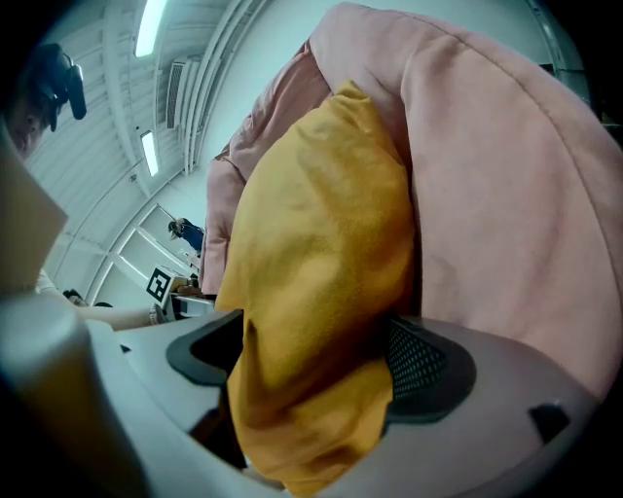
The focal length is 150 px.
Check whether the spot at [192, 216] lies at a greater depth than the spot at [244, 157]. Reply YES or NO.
YES.
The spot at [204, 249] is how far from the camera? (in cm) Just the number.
39
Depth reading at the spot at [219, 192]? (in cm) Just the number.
41
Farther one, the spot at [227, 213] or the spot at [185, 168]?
spot at [185, 168]
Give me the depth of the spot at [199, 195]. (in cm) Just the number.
332
